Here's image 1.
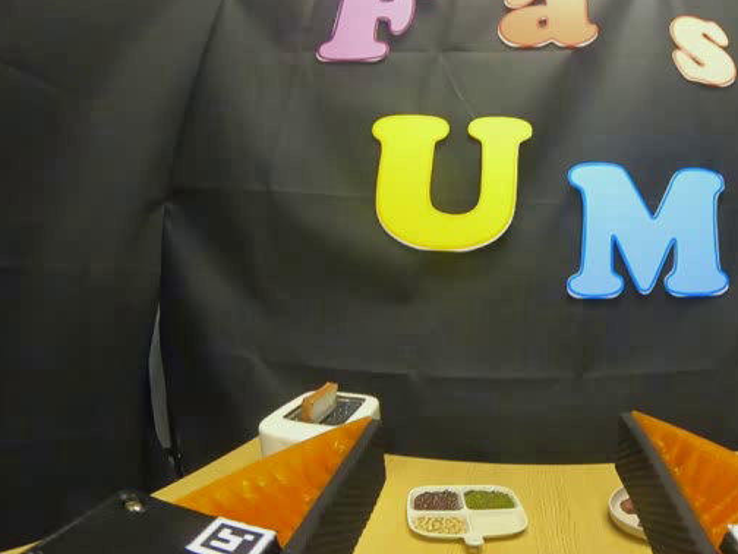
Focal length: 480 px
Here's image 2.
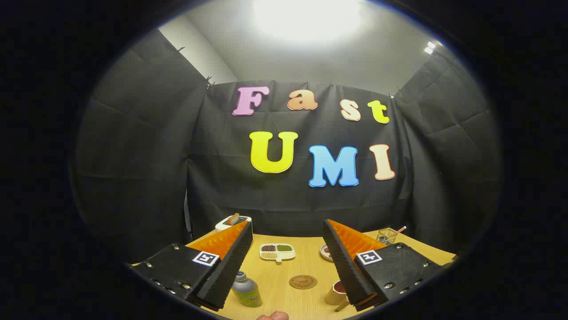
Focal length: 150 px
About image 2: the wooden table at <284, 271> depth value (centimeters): 39
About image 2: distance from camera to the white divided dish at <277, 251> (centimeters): 55
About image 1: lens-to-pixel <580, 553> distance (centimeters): 44
